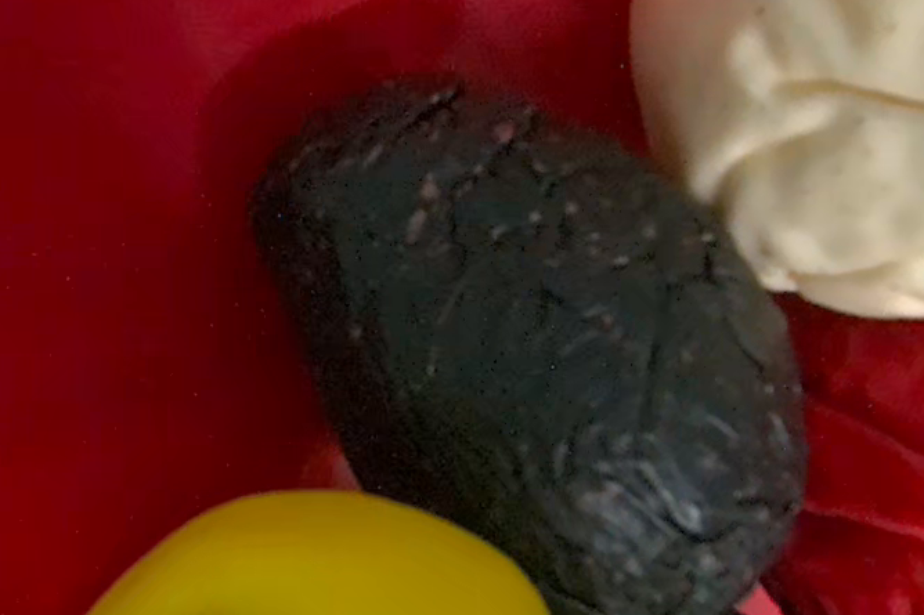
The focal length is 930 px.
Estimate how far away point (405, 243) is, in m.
0.111
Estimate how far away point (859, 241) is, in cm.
11.0
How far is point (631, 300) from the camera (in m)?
0.107
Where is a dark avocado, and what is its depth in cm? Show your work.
Pixel: (552, 361)
Edges: (287, 146), (780, 549)
Span in pixels = sqrt((780 - 287)^2 + (549 - 146)^2) = 637 px
Physical span: about 7.7 cm
Depth = focal length * physical span / span in pixels = 930 * 7.7 / 637 = 11.2 cm
